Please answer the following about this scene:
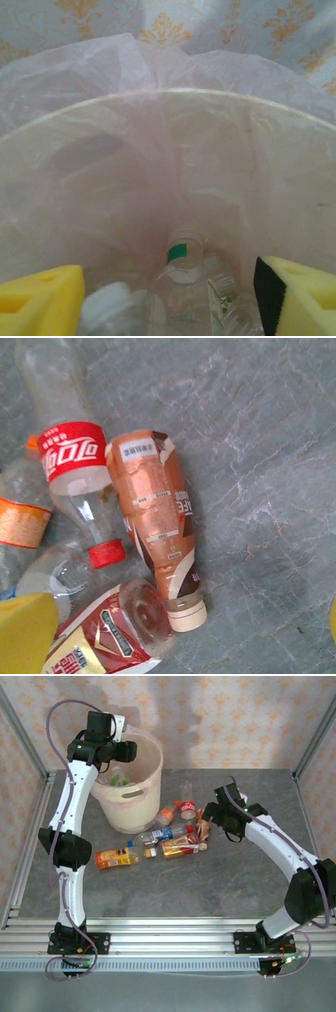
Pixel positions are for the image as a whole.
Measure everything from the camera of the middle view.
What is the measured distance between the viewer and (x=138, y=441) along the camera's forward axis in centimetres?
21.2

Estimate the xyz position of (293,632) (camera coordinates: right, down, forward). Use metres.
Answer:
(0.104, 0.105, 0.218)

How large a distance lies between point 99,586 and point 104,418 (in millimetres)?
176

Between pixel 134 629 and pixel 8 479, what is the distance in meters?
0.188

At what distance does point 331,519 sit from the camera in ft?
0.710

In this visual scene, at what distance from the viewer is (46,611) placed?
9.1 cm

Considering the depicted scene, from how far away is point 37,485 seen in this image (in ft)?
0.923

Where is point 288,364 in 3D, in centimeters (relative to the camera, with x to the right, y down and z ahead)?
(11.2, -13.1, 24.1)

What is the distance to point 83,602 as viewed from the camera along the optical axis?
0.237m

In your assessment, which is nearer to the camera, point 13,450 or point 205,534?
point 205,534

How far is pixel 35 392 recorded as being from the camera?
11.11 inches

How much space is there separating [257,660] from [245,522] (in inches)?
4.65

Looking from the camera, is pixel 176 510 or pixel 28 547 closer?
pixel 176 510

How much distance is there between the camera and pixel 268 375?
24.6 centimetres

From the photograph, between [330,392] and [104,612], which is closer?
[104,612]

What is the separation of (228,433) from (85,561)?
0.570ft

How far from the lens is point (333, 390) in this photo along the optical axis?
22.5 cm
